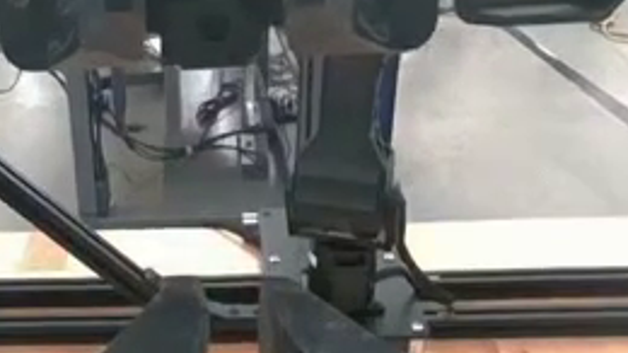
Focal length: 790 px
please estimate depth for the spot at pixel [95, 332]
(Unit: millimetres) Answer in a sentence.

The spot at pixel [95, 332] sits 656 millimeters from the camera.

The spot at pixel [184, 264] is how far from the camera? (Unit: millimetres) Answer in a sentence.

Measured from the camera, the spot at pixel [184, 264] is 757 millimeters away.

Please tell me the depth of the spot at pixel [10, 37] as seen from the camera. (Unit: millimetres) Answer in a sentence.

The z-distance from the camera to the spot at pixel [10, 37] is 164 millimeters.

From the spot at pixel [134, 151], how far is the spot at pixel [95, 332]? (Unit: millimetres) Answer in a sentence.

The spot at pixel [95, 332] lies at a distance from the spot at pixel [134, 151] of about 2269 millimeters.

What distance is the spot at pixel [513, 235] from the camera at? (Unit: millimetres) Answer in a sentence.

The camera sees the spot at pixel [513, 235] at a depth of 837 millimeters.

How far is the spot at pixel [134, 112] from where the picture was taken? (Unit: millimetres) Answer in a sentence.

The image puts the spot at pixel [134, 112] at a depth of 3128 millimeters.

